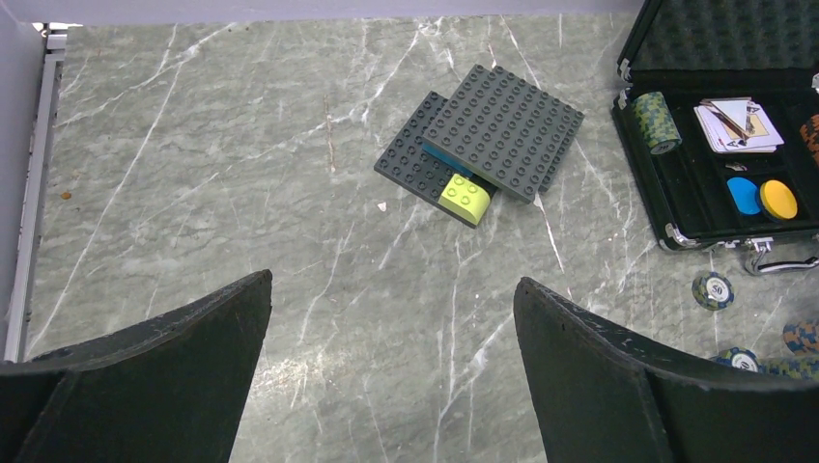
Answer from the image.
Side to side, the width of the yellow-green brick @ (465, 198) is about 5.0 cm.
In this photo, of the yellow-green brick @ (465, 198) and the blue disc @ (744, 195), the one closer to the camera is the yellow-green brick.
